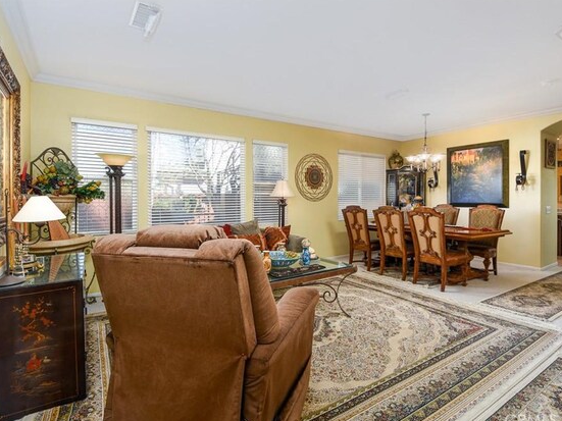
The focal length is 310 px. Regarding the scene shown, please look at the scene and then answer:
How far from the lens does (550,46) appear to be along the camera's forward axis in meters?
2.95

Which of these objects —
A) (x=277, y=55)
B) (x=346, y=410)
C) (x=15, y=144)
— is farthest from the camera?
(x=277, y=55)

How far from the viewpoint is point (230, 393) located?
122cm

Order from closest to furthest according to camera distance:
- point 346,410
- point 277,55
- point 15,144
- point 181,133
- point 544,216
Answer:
point 346,410, point 15,144, point 277,55, point 181,133, point 544,216

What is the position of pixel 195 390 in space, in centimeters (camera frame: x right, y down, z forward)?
(-36, 76, 128)

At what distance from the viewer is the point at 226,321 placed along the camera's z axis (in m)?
1.17

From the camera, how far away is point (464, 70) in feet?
11.4

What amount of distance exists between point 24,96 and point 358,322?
4.02m

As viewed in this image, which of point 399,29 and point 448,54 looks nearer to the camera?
point 399,29

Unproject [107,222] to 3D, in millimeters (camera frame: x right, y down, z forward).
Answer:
(-2173, 153, 3791)

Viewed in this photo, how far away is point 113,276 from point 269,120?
433cm

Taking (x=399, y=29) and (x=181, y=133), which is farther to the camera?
(x=181, y=133)

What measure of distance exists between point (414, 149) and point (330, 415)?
20.6ft

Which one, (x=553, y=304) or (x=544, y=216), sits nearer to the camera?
(x=553, y=304)

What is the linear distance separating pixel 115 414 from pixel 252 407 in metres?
0.71

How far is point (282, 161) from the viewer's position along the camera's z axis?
5373mm

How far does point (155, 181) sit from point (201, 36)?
2110mm

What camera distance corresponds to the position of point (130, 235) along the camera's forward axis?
53.3 inches

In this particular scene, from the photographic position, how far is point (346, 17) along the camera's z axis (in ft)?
8.00

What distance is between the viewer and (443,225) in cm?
391

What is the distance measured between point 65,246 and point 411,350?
9.87 feet

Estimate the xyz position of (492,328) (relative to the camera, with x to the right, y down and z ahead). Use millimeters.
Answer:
(1938, 1090, 2906)

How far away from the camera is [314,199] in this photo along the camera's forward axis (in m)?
5.76
